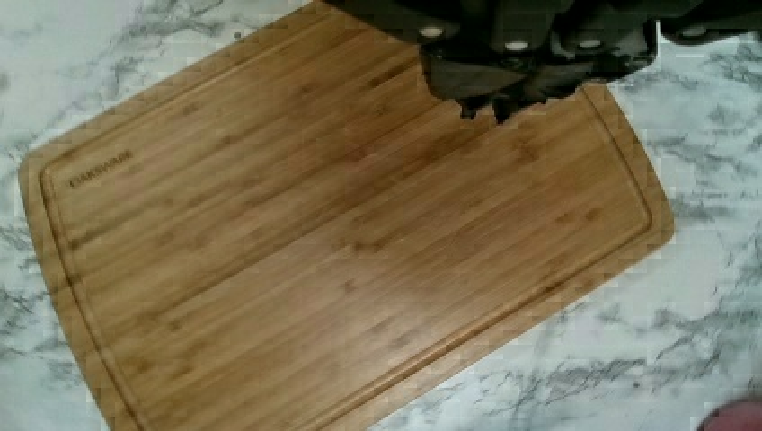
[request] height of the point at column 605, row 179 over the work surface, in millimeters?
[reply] Around 15 millimetres
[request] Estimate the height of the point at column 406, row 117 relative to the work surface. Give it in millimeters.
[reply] Around 18 millimetres
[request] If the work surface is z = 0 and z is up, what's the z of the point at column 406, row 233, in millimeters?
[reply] Around 16 millimetres
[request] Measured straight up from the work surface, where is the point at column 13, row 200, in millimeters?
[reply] Around 0 millimetres
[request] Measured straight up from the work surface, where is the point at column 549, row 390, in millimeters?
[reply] Around 0 millimetres
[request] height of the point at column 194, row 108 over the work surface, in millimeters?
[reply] Around 16 millimetres
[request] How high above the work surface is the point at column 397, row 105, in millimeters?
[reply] Around 18 millimetres
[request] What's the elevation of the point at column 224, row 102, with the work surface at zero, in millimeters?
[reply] Around 16 millimetres
